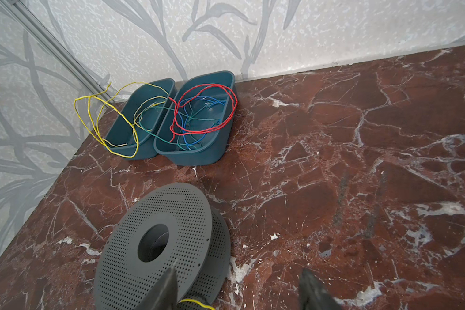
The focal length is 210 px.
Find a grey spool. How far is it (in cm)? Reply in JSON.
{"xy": [170, 231], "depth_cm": 32.3}
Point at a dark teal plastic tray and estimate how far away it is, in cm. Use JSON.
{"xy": [119, 136], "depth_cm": 58.4}
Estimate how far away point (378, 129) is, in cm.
37.0
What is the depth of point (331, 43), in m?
0.501
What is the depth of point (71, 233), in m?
0.496
